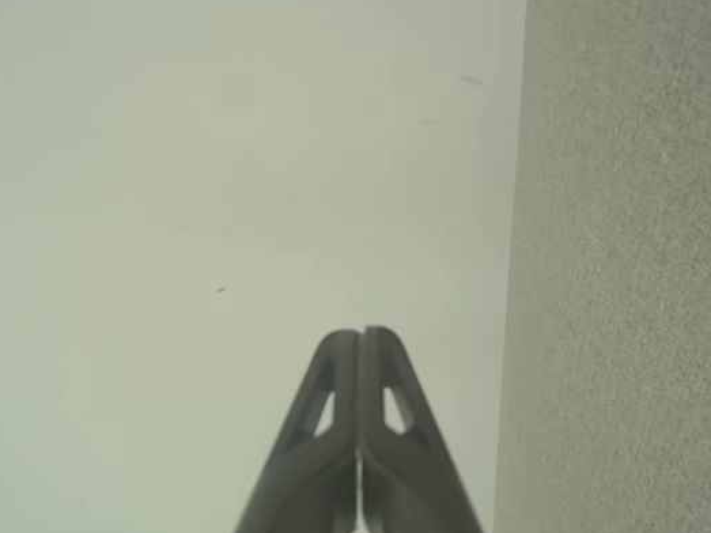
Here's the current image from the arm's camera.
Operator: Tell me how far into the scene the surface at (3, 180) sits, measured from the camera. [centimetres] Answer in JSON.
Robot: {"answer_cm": 47.5}
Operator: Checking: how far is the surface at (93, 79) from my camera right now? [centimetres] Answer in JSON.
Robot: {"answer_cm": 46.2}
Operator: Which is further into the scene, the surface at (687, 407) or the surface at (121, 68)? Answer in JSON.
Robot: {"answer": "surface at (121, 68)"}
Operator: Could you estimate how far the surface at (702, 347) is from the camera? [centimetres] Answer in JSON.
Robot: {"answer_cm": 21.0}
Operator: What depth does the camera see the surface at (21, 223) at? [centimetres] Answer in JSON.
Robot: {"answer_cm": 48.5}
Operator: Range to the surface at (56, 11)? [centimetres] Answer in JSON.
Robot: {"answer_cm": 44.8}
